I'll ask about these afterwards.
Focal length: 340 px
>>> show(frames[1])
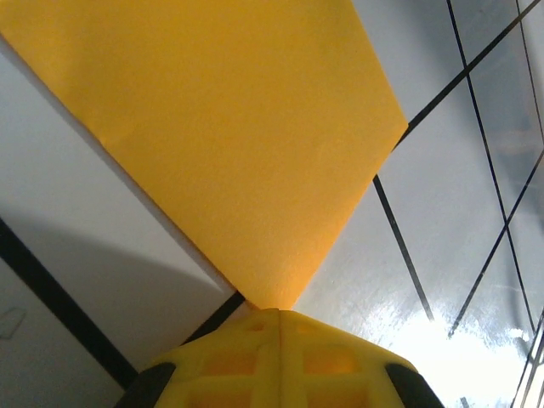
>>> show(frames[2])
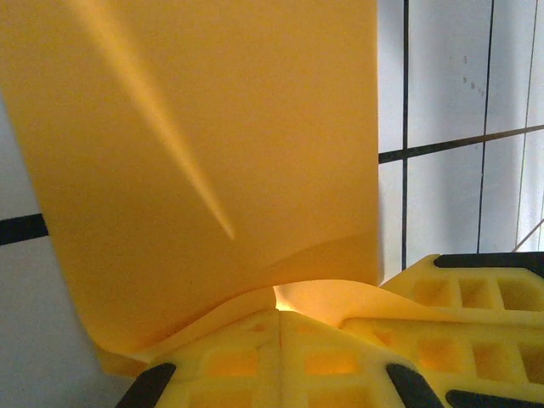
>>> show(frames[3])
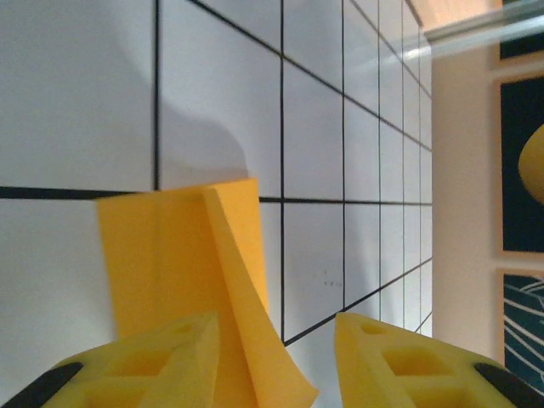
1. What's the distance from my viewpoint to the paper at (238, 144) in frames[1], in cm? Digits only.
9.0
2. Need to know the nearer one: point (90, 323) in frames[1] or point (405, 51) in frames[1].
point (90, 323) in frames[1]
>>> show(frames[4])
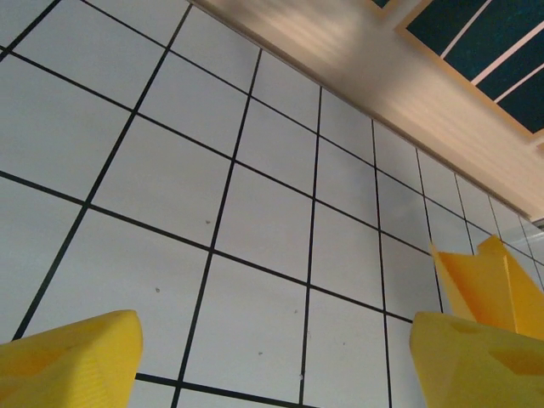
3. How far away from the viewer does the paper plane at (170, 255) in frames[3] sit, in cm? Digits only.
15.6
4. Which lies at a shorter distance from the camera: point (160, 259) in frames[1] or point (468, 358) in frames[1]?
point (160, 259) in frames[1]
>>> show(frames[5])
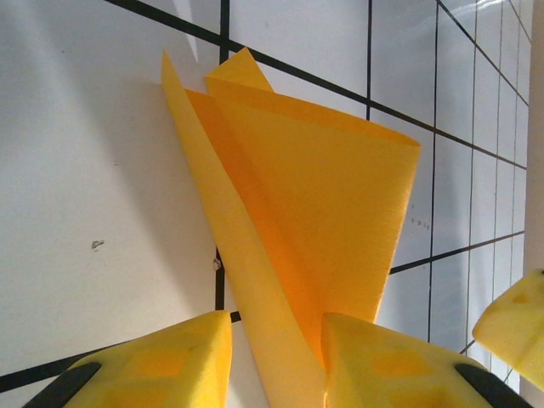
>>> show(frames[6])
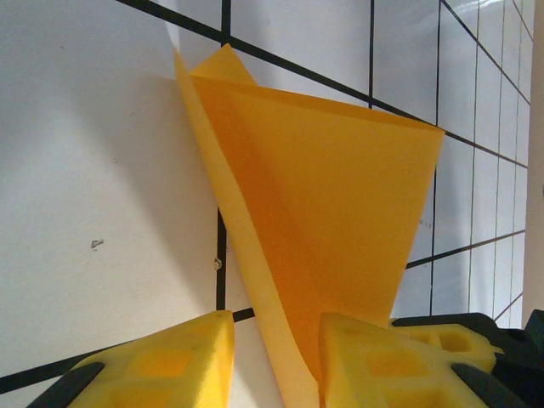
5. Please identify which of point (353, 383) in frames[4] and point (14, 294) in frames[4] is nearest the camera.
point (14, 294) in frames[4]
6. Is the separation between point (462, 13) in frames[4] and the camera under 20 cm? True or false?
False.
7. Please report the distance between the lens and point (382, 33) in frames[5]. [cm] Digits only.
19.8
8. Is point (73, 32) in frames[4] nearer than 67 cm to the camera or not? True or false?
True.
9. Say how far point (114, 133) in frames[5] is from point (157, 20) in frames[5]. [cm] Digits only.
3.8
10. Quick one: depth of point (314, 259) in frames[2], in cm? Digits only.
10.4
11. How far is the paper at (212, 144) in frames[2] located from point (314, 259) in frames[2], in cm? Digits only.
4.9
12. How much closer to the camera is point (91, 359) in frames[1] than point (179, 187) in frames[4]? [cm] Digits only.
22.1
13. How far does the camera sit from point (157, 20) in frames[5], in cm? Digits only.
10.2
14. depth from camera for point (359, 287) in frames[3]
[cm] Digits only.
34.1
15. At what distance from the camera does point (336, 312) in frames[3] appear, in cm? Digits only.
29.7
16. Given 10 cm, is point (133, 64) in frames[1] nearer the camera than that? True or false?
True.
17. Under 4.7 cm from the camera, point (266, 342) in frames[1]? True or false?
False.
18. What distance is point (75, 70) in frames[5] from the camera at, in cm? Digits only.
8.7
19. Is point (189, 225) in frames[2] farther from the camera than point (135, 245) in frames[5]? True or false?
False.
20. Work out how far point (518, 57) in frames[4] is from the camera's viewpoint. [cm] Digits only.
45.9
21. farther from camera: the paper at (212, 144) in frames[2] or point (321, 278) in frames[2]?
point (321, 278) in frames[2]
